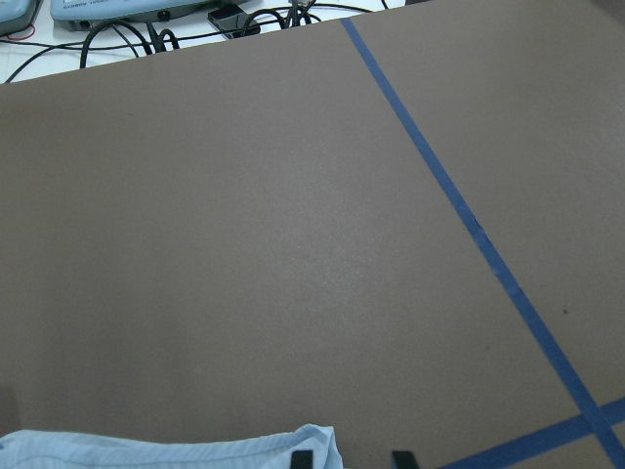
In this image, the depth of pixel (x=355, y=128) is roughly 36.3 cm.
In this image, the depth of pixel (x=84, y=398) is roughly 24.4 cm.
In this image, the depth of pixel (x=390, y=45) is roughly 42.7 cm.
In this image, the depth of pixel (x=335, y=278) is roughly 28.4 cm.
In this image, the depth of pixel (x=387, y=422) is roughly 23.4 cm.
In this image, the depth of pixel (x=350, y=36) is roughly 43.6 cm.
